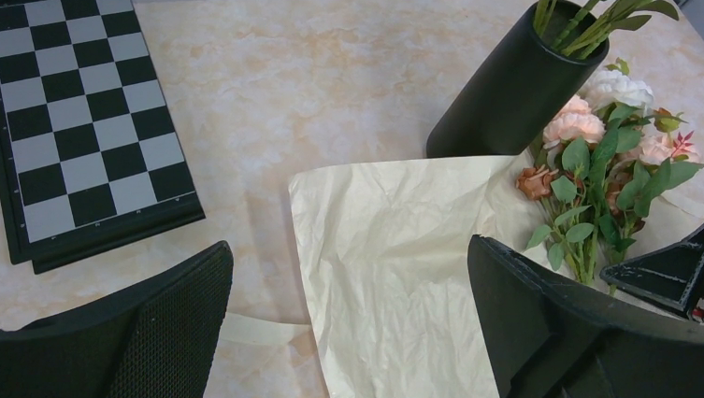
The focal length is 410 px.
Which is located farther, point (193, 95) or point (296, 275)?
point (193, 95)

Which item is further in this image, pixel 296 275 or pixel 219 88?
pixel 219 88

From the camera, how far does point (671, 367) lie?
2.16 inches

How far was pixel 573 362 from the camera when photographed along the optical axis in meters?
0.08

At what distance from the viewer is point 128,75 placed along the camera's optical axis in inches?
17.05

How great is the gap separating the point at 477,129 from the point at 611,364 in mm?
353

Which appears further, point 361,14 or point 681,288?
point 361,14

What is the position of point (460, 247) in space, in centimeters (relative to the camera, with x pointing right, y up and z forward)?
(11.5, -5.1, 42.8)

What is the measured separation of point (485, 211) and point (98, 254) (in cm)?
40.5

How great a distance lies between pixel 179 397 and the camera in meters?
0.10

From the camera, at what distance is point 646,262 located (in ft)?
1.35

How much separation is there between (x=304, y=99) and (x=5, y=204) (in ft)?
1.04

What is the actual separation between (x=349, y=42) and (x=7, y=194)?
0.42m

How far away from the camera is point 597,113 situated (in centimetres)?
50.4

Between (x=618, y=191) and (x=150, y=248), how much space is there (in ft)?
1.76

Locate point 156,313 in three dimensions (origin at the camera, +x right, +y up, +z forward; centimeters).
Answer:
(-4.4, -2.6, 9.0)

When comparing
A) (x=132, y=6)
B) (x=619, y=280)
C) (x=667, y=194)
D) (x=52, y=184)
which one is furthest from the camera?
(x=667, y=194)

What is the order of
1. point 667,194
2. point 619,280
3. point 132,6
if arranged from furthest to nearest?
point 667,194, point 132,6, point 619,280

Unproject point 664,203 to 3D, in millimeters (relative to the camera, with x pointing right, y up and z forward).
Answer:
(420, -6, 534)

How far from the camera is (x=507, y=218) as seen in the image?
479 millimetres

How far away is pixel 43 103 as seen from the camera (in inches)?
15.89

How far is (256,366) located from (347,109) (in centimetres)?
31.1

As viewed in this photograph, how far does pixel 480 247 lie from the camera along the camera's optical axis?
0.14 m
